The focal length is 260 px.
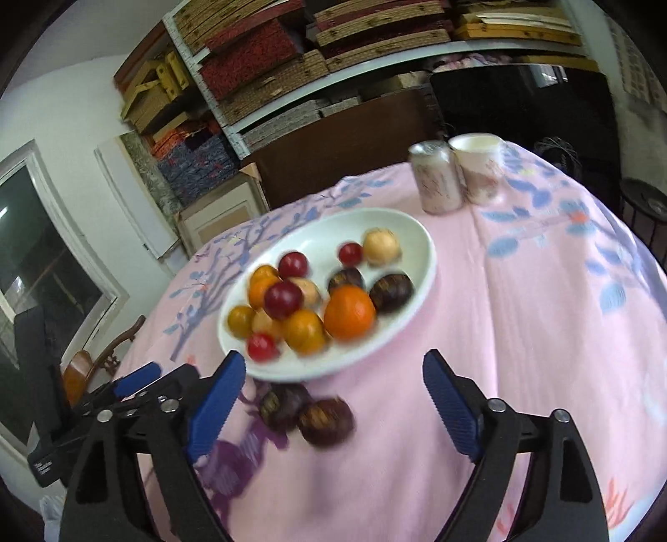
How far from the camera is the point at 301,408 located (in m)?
0.184

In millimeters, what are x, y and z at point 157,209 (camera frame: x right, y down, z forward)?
(-1084, -455, 1244)

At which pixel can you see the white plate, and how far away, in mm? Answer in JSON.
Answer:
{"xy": [417, 266], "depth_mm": 244}

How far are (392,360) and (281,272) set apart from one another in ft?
0.581

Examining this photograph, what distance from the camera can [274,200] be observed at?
118.1 cm

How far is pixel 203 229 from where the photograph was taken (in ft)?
4.264

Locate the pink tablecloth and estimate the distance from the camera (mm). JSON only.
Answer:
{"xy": [521, 334], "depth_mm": 157}

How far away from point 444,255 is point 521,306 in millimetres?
109

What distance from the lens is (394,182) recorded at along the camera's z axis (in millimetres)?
447

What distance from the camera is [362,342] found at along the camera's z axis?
0.216 metres

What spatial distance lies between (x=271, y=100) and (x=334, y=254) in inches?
38.48

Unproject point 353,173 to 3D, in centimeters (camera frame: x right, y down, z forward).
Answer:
(8.0, -48.6, 104.9)

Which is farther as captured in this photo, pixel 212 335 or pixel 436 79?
pixel 436 79

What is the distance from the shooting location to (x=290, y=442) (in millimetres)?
178

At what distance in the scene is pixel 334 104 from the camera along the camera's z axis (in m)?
0.930

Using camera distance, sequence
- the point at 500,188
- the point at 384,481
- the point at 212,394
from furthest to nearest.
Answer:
the point at 500,188 → the point at 384,481 → the point at 212,394

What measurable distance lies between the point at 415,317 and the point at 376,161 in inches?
37.64

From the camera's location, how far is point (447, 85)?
663 mm

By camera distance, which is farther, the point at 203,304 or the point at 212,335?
the point at 203,304

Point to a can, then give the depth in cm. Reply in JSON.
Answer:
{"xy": [436, 176], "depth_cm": 28.5}
